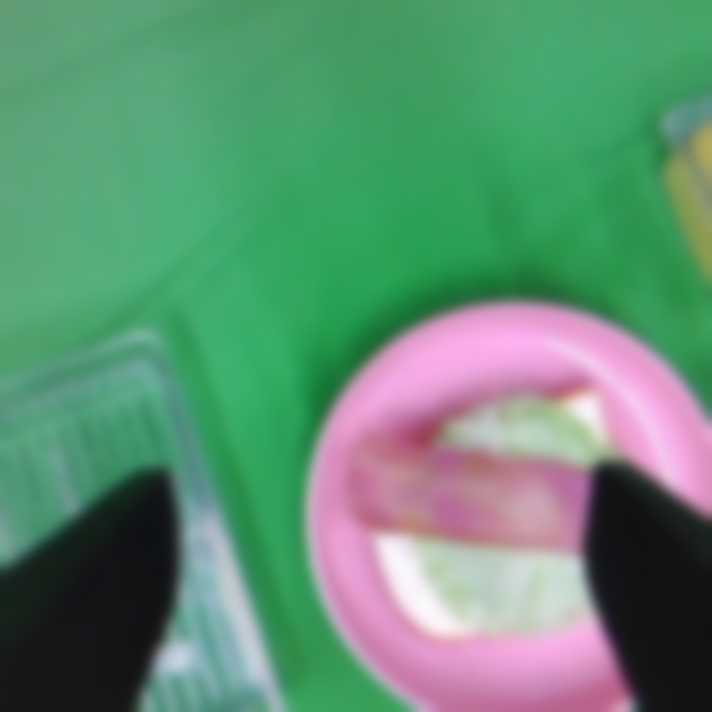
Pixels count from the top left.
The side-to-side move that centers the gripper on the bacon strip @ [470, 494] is 48 millimetres to the right.
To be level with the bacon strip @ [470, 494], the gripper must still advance 206 millimetres.
